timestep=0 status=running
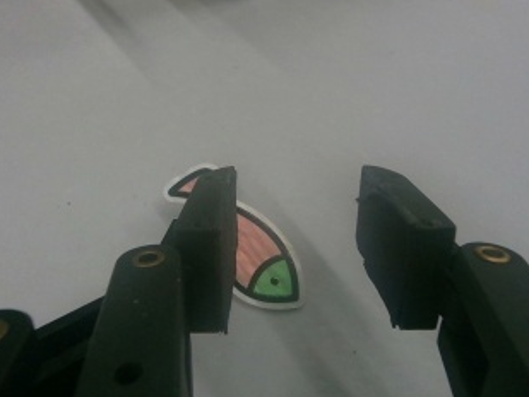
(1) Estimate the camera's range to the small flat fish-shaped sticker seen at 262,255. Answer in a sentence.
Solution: By my estimate, the small flat fish-shaped sticker seen at 262,255 is 0.125 m from the camera.
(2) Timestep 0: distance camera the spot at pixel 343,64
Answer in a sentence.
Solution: The spot at pixel 343,64 appears at a camera distance of 0.186 m.
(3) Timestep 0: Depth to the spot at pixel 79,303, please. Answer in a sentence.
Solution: The estimated depth of the spot at pixel 79,303 from the camera is 0.112 m.
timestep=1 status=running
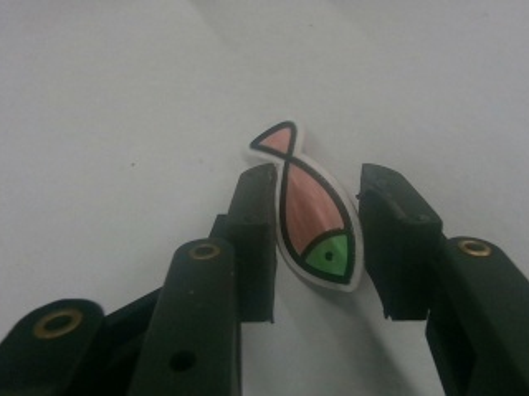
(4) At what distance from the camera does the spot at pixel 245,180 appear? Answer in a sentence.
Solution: Seen from the camera, the spot at pixel 245,180 lies at a depth of 0.094 m.
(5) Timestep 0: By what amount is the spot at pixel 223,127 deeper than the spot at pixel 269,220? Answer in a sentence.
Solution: Along the optical axis, the spot at pixel 223,127 is offset behind the spot at pixel 269,220 by 0.022 m.
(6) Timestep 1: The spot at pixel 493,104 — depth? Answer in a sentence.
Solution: The range from the camera to the spot at pixel 493,104 is 0.136 m.
